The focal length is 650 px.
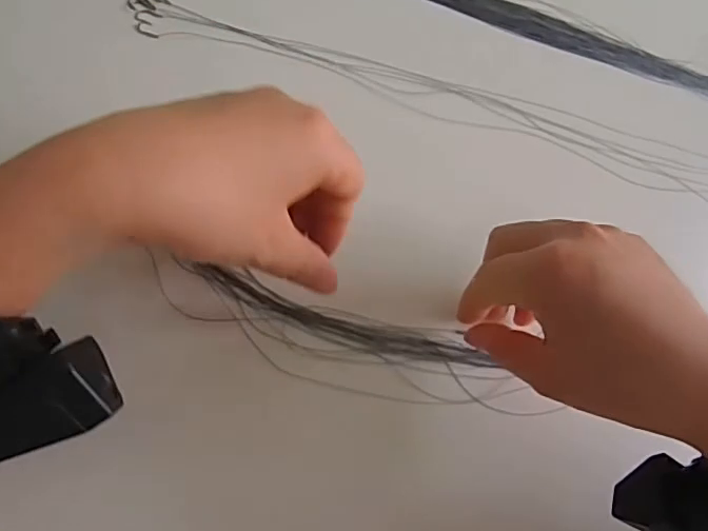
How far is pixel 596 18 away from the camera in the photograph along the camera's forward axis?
1.392 ft

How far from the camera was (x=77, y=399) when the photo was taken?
198 mm

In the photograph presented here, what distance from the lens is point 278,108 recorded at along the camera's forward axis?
21.7 centimetres

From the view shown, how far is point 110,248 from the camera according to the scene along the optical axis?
177 millimetres

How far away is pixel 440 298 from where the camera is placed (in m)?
0.31

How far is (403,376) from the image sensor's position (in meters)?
0.29

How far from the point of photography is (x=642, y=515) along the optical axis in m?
0.25

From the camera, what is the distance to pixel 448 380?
0.966 ft
